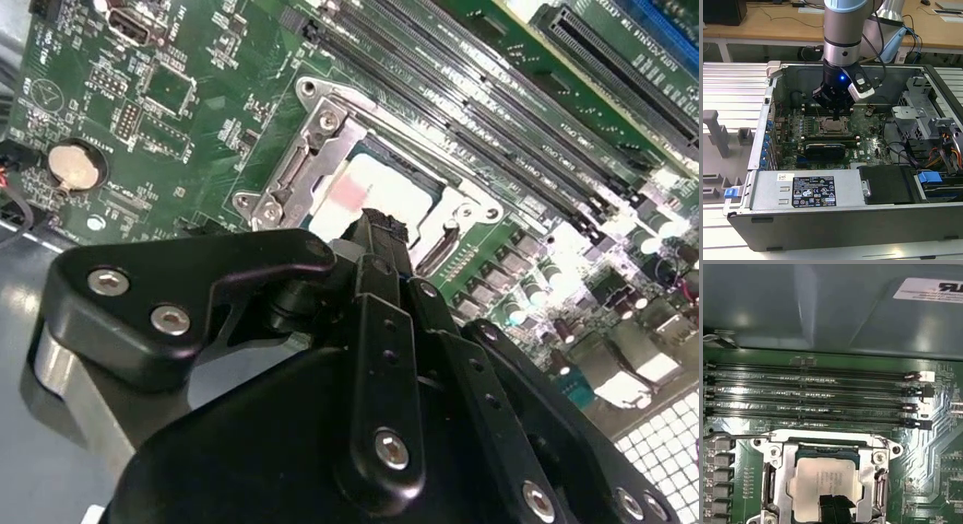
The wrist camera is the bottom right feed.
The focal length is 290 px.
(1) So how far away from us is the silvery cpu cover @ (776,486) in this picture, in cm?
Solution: 18.6
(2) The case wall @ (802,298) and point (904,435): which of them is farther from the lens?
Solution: point (904,435)
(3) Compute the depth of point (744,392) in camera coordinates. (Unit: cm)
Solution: 19.1
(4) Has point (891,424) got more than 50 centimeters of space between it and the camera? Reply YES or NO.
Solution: NO
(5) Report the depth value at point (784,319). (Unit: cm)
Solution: 13.3
